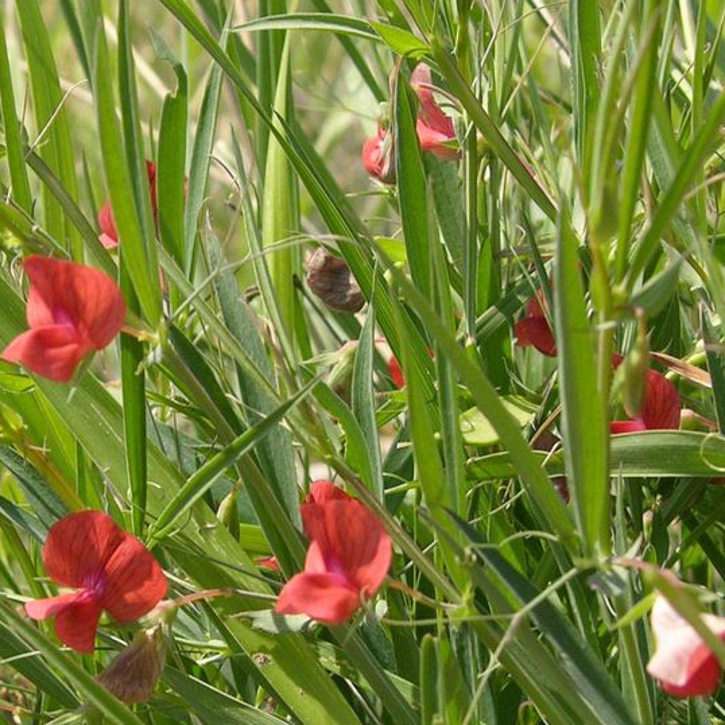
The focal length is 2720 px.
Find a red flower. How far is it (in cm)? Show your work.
Position in the image: (96, 578)
Endpoints: (61, 639), (123, 530)
Size in the image = sqrt((123 - 61)^2 + (639 - 530)^2) = 125 px
True size: about 1.3 cm
Distance = focal length * true size / size in the image = 2720 * 1.3 / 125 = 28.3 cm
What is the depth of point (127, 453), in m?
0.296
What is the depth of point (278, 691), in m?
0.296
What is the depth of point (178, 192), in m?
0.320
